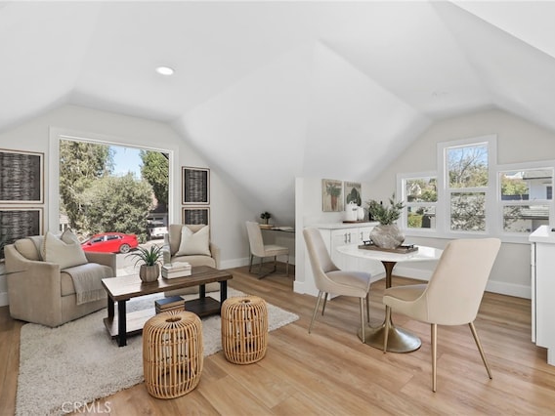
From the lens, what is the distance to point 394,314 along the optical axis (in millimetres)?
3127

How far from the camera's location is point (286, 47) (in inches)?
96.9

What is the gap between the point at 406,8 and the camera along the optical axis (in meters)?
1.93

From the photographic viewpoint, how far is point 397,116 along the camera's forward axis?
380 centimetres

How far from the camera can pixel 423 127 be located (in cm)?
436

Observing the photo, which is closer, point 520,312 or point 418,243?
point 520,312

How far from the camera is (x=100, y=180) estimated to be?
13.9ft

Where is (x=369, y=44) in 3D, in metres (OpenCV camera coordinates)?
(0.77, -1.37, 2.39)

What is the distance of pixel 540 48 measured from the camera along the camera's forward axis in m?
1.62

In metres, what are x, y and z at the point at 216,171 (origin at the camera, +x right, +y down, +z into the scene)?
(-1.09, -0.66, 5.03)

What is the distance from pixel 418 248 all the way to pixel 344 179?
209 cm

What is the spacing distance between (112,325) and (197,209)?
258 centimetres

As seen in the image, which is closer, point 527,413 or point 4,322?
point 527,413

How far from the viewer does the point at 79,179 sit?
13.4 ft

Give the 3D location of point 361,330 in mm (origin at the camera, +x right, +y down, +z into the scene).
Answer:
(771, 1133, 2627)

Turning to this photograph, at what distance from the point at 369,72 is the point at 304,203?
5.83ft

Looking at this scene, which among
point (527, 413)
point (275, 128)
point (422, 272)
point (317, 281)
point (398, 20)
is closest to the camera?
point (527, 413)

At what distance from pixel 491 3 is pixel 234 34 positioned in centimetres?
168

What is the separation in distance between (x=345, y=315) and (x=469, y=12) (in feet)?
8.88

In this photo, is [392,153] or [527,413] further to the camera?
[392,153]

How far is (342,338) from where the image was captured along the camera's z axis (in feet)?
8.24

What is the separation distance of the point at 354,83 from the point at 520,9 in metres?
1.61

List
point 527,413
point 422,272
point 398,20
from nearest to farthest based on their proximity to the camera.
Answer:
point 527,413
point 398,20
point 422,272
